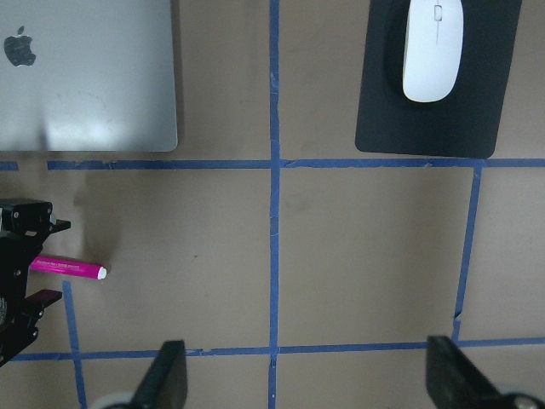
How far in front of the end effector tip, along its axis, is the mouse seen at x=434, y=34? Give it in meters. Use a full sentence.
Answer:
The forward offset of the mouse seen at x=434, y=34 from the gripper's fingertips along the gripper's axis is 0.264 m.
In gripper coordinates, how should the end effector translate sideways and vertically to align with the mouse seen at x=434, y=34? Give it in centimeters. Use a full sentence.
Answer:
The in-plane displacement from the gripper axis to the mouse seen at x=434, y=34 amounts to 14.9 cm right and 20.2 cm up.
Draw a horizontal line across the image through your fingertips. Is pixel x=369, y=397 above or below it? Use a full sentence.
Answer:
Pixel x=369, y=397 appears below the fingertips in the image.
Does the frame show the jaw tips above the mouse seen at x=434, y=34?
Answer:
No.
